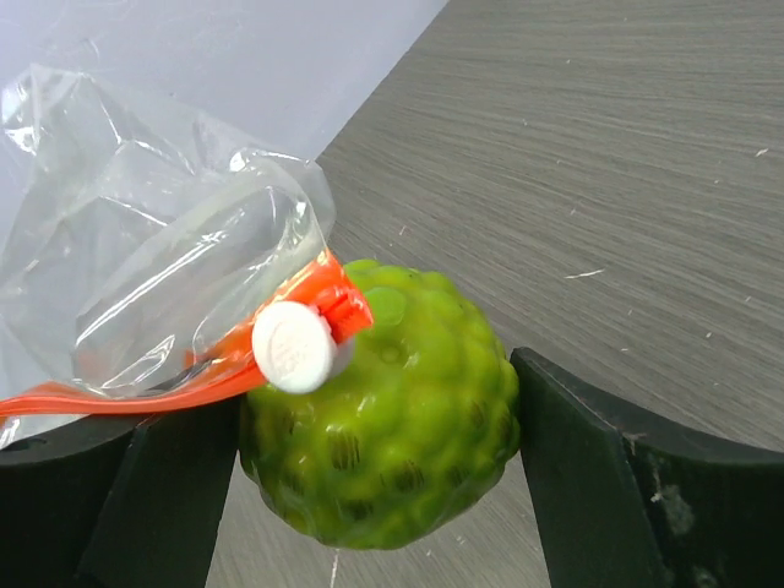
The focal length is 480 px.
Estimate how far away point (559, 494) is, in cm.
10.8
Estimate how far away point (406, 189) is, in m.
0.49
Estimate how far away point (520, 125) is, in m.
0.43
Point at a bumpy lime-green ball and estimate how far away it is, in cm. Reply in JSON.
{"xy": [365, 462], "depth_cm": 10.1}
